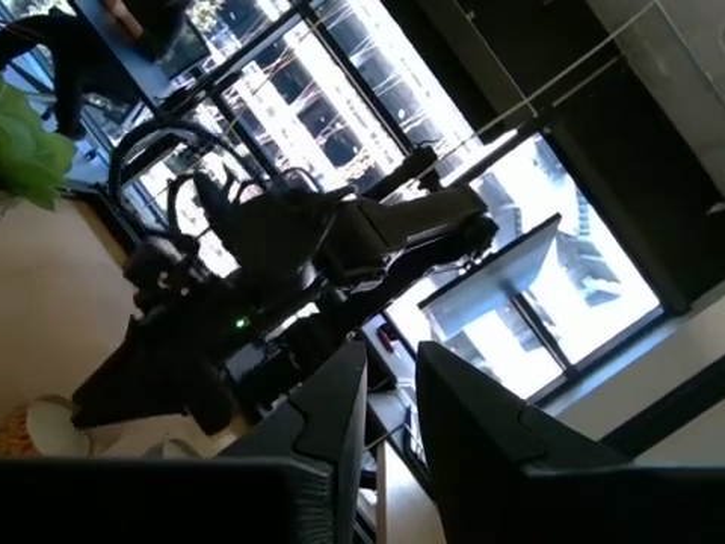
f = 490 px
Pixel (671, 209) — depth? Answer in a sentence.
Pixel (671, 209) sits 3269 millimetres from the camera.
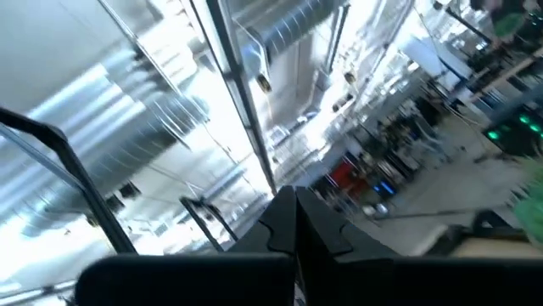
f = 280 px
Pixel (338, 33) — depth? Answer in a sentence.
Pixel (338, 33) sits 3514 millimetres from the camera.
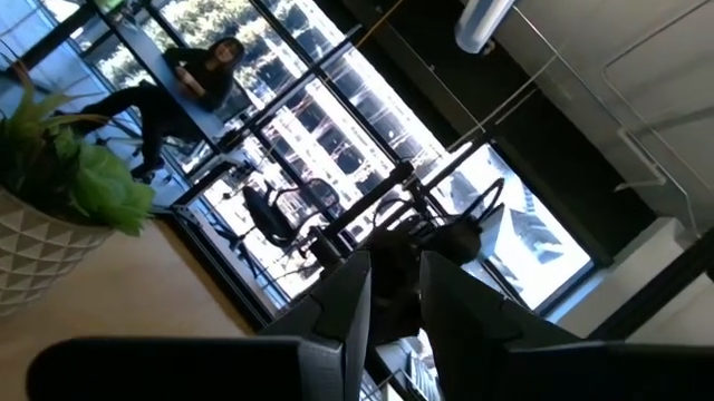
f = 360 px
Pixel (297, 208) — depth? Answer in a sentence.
Pixel (297, 208) sits 3395 millimetres from the camera.
